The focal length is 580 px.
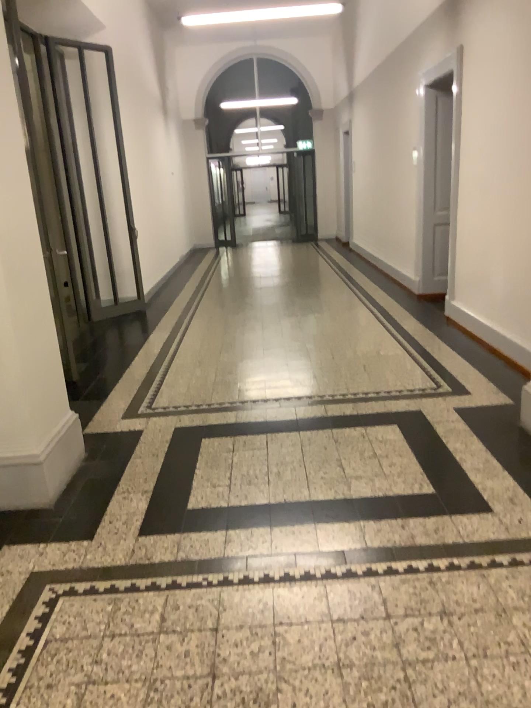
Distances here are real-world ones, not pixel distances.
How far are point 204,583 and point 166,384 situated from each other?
257 cm

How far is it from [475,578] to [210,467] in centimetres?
154

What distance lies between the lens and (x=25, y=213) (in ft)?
9.48

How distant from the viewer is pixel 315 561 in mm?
2410

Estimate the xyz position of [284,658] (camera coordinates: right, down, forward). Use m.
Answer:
(0.07, 1.03, 1.93)

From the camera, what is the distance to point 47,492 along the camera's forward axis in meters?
3.01

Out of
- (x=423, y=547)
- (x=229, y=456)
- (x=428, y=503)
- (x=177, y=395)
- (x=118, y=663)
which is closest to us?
(x=118, y=663)

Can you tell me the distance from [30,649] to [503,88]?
458 cm

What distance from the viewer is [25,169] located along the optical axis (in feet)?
9.63

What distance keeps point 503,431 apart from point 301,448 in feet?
4.02

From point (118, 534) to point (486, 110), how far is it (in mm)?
4126

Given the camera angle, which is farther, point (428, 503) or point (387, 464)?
point (387, 464)

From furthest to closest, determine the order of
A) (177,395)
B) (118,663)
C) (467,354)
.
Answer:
(467,354)
(177,395)
(118,663)

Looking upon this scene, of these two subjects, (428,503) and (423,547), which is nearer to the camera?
(423,547)

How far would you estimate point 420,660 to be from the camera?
6.20 ft

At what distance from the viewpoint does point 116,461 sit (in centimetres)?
345

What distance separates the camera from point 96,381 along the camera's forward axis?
4871mm

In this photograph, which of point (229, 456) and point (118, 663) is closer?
point (118, 663)

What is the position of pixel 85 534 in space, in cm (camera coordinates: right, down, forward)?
(-83, 87, 272)

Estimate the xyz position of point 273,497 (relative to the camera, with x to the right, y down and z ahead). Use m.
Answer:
(0.05, 0.76, 2.93)

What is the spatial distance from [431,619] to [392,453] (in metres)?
1.32

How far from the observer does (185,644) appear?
79.2 inches

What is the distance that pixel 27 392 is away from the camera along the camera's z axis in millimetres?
2902
